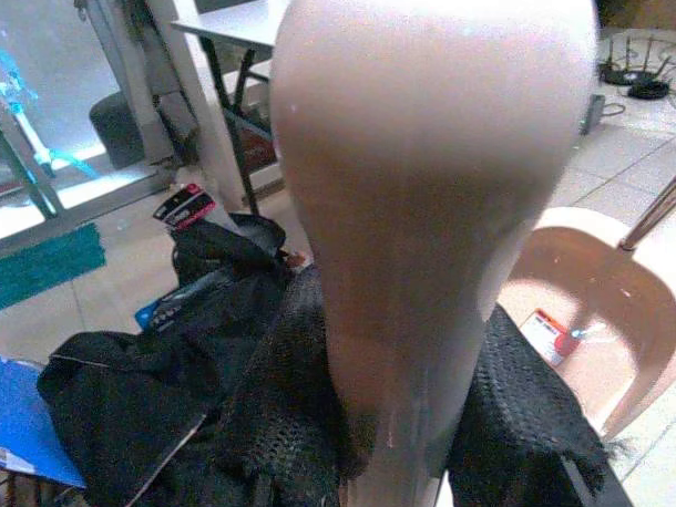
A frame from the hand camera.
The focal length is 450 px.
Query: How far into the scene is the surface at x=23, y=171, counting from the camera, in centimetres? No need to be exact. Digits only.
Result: 165
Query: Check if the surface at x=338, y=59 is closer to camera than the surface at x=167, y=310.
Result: yes
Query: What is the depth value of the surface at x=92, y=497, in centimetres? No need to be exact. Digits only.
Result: 57
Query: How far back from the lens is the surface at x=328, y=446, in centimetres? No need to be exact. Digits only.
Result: 6
